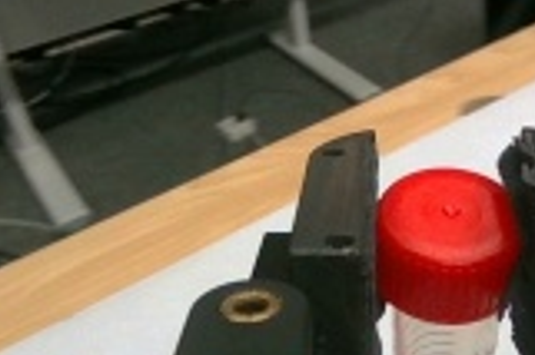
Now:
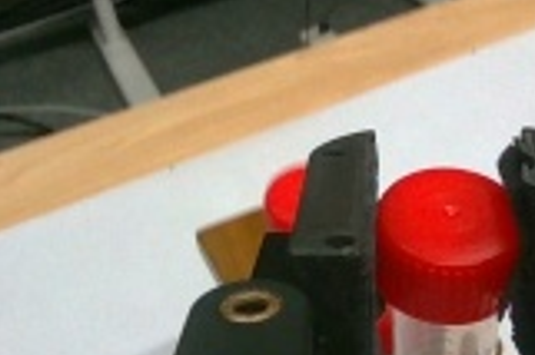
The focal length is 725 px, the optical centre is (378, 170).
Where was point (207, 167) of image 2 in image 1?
[105, 314]
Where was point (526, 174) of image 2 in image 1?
on the gripper
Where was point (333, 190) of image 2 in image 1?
on the gripper
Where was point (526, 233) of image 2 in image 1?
on the gripper
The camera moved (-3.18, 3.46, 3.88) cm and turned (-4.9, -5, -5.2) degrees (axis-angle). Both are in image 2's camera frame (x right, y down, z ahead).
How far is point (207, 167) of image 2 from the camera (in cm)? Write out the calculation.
In image 1: (105, 314)
Lens distortion: small
Corrected for the turn = (105, 314) rotated by (4.9, 5, 5.2) degrees = (169, 226)
Shift in y = 226 - 167 = 59 px
Pixels from centre = 226 - 170 = 56 px
Depth = (focal length × move down - pixels from centre × move ahead) / shift = (725 × 3.46 - 56 × 3.88) / 59 = (2508.5 - 217.28) / 59 = 2291.22 / 59 = 38.8 cm
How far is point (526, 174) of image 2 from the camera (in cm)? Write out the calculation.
In image 1: it moves with the camera, so can't triangulate
Estimated depth ≈ 9.2 cm
